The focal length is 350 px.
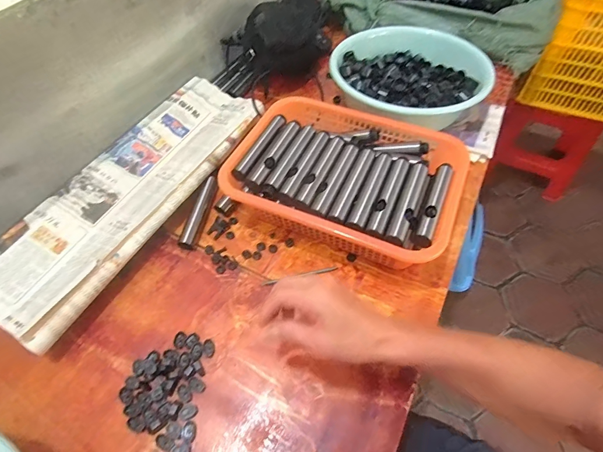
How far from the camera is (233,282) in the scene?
522 millimetres

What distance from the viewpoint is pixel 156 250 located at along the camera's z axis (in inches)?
22.00

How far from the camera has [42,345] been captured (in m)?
0.425

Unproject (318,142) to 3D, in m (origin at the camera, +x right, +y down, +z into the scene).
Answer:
(0.027, -0.134, 0.562)

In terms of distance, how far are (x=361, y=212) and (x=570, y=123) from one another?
4.840 feet

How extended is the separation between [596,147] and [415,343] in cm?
164.1

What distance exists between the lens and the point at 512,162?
1.392 metres

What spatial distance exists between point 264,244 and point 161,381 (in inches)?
9.38

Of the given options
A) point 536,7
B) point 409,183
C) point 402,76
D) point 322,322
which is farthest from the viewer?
point 536,7

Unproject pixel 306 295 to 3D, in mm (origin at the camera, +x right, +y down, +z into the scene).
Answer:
(5, 69, 346)

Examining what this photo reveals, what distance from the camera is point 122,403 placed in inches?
16.52

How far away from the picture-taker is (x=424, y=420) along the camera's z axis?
0.584 meters

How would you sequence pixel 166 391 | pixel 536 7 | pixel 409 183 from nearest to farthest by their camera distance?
1. pixel 166 391
2. pixel 409 183
3. pixel 536 7

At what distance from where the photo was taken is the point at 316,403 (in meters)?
0.422

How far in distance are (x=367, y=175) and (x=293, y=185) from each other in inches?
4.52

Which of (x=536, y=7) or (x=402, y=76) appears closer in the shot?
(x=402, y=76)

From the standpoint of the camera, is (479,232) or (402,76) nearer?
(402,76)

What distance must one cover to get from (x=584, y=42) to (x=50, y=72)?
3.908 ft

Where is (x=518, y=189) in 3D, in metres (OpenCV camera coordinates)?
(0.863, -0.147, 1.393)

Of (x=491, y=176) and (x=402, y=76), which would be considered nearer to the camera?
(x=402, y=76)

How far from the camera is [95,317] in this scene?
1.605ft

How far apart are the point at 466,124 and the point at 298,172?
413 millimetres

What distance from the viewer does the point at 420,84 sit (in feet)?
2.285
